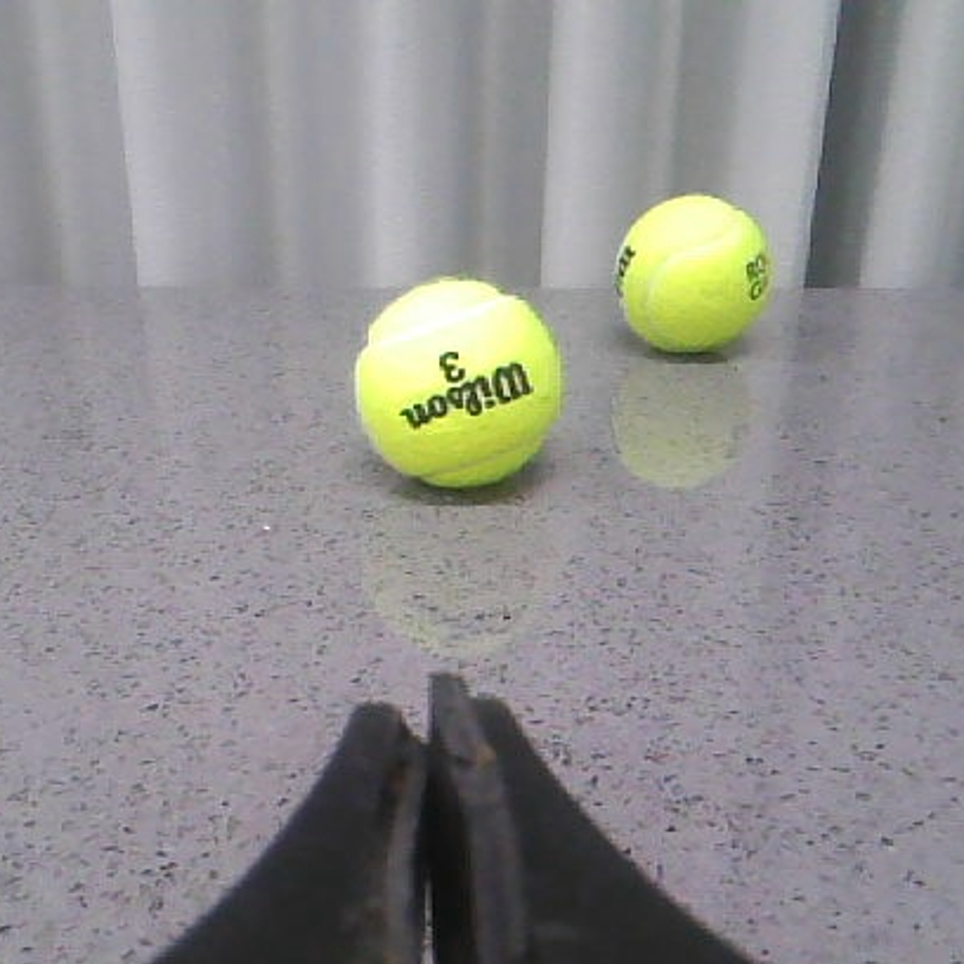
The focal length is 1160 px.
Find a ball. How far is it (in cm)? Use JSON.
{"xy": [459, 367], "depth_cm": 35.7}
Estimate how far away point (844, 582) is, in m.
0.325
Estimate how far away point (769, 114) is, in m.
0.611
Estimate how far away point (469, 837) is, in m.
0.090
